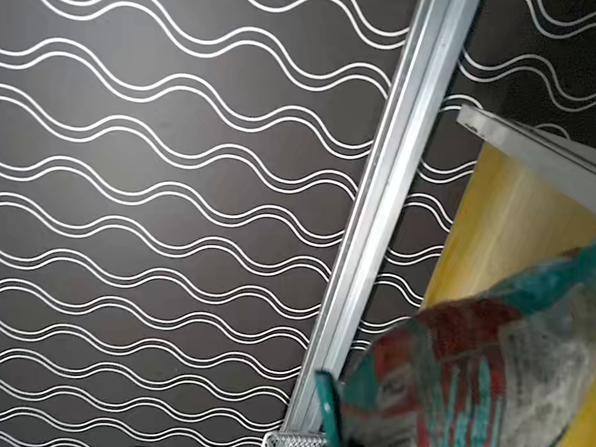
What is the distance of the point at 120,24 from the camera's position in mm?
304

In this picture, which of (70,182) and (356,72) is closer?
(356,72)

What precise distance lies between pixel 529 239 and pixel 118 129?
289mm

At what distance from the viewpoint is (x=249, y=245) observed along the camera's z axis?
0.388 m

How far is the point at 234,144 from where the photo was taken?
1.128 feet

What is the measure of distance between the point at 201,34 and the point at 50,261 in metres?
0.229

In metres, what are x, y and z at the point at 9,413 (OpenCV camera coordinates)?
(-0.300, 0.188, 0.497)

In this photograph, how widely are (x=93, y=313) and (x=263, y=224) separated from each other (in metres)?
0.182

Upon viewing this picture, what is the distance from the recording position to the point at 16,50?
1.029 ft

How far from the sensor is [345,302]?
1.225 feet

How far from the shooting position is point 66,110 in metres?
0.334

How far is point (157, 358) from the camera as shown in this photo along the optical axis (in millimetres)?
456

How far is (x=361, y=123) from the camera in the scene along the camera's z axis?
13.11 inches

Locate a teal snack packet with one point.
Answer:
[476, 381]

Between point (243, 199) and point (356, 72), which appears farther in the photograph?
point (243, 199)

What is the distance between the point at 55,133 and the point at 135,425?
31.5cm

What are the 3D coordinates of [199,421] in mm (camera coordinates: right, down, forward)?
(-106, 205, 502)
